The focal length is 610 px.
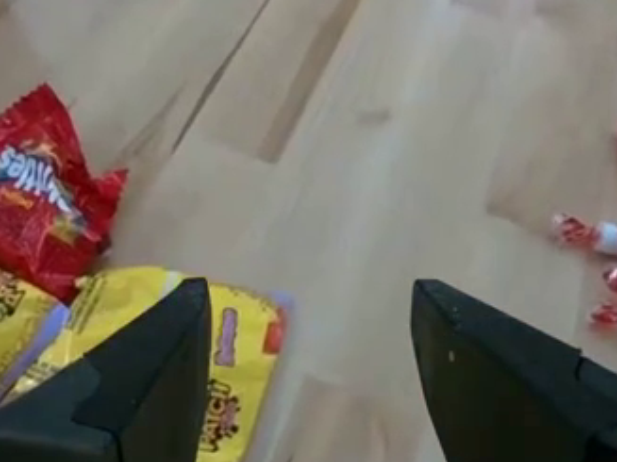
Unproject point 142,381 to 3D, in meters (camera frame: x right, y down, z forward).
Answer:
(-0.019, 0.017, 0.068)

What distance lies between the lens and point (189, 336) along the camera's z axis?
84 millimetres

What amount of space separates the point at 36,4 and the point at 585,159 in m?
0.278

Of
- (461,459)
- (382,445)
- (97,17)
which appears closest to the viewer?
(461,459)

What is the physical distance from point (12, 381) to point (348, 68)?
0.199m

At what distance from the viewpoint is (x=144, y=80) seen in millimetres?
281

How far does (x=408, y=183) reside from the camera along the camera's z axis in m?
0.265

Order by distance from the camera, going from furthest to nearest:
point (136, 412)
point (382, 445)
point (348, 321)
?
point (348, 321)
point (382, 445)
point (136, 412)

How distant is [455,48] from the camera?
0.308 m

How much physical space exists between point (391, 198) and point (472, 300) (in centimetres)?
16.2

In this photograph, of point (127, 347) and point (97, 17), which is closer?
point (127, 347)

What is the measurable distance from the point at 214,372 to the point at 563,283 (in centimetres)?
13.9

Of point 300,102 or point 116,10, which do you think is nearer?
point 300,102

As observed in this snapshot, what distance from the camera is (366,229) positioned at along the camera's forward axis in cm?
25.2

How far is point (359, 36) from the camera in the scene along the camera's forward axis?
307mm

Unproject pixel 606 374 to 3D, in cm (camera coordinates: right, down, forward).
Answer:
(3.4, 1.6, 7.4)

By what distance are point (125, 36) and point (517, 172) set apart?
7.73 inches

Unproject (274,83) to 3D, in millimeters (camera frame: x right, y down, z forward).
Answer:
(-17, -70, 286)

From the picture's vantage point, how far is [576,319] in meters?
0.240

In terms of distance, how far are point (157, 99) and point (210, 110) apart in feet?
0.084

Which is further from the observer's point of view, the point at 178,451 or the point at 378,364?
the point at 378,364

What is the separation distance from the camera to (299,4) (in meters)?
0.315

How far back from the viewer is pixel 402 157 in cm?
27.1
